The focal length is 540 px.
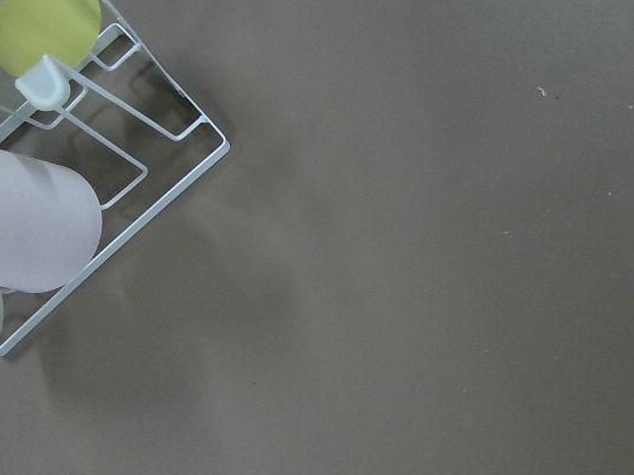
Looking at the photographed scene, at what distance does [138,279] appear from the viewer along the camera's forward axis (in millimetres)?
385

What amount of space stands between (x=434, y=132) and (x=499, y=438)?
8.27 inches

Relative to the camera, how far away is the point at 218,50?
0.408 meters

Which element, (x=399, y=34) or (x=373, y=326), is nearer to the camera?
(x=373, y=326)

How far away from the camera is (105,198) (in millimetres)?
395

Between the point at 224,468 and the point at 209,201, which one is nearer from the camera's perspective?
the point at 224,468

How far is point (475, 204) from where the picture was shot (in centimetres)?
37.9

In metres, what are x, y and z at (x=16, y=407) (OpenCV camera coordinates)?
(-0.211, 0.120, 0.376)

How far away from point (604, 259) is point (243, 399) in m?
0.260

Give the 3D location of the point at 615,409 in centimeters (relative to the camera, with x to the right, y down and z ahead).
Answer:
(19.2, 11.0, 35.3)

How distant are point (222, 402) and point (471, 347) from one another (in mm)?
171

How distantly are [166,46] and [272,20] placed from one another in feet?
0.273

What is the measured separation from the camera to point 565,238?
0.372 metres

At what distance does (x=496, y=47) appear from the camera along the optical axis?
39.5 centimetres

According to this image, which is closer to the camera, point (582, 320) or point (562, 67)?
point (582, 320)

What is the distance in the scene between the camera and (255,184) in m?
0.390

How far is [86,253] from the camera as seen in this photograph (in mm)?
294

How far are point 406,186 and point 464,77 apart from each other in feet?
0.297

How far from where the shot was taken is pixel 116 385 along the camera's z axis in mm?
374

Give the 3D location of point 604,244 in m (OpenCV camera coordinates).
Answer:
(0.193, 0.005, 0.370)

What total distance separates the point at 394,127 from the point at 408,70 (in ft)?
0.147
